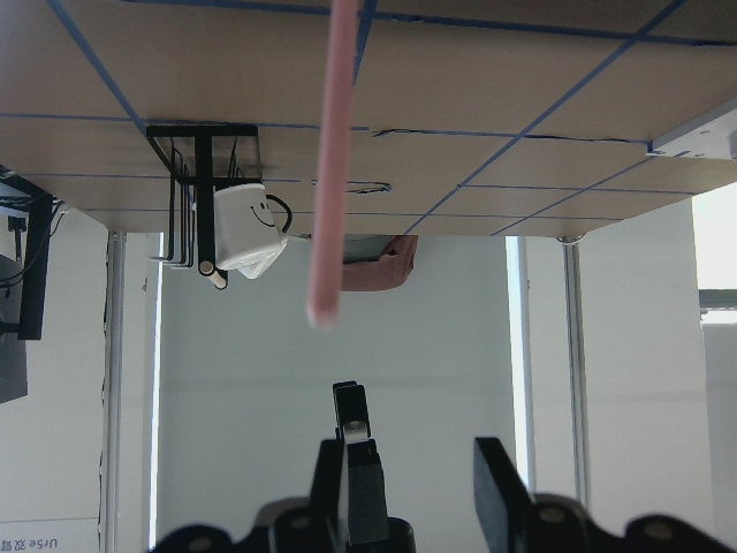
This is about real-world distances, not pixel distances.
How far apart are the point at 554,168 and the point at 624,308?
2031 millimetres

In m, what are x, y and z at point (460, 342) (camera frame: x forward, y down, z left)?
(2.598, 0.321, -0.432)

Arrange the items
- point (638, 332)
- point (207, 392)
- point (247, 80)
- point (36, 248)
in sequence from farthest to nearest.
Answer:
point (638, 332) > point (207, 392) > point (36, 248) > point (247, 80)

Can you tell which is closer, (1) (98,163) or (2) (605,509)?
(1) (98,163)

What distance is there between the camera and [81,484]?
2194 millimetres

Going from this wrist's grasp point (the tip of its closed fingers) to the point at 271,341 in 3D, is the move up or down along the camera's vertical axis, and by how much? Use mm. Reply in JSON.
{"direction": "down", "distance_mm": 243}

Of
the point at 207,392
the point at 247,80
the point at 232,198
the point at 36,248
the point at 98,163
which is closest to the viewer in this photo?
the point at 247,80

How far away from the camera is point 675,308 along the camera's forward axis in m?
2.654

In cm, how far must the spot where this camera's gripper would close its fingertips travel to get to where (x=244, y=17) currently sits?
39.4

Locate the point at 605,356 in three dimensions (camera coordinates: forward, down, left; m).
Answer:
(2.571, 0.384, -1.124)

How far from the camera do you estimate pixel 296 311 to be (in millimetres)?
2508

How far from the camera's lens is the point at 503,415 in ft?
8.505

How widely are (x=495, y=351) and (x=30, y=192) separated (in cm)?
210.6

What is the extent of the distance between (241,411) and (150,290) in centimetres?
67.9

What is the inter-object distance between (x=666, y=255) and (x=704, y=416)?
0.810 meters

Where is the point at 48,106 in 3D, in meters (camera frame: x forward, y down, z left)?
(0.584, -0.186, 0.353)

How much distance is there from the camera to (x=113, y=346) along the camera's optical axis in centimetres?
123.5

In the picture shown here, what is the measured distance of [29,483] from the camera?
216.2 cm

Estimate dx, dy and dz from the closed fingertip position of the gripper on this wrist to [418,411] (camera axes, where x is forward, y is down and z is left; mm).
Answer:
(2376, 582, -214)

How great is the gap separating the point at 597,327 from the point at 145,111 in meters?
2.430

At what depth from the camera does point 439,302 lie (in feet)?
8.542

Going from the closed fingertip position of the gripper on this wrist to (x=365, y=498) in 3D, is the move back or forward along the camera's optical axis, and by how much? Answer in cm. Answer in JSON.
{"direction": "forward", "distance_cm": 19.5}

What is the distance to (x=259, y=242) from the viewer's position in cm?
65.2

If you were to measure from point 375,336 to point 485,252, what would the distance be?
688 mm

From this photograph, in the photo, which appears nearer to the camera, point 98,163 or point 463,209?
point 98,163

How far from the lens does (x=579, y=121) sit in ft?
2.155

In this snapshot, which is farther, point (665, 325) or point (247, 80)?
point (665, 325)
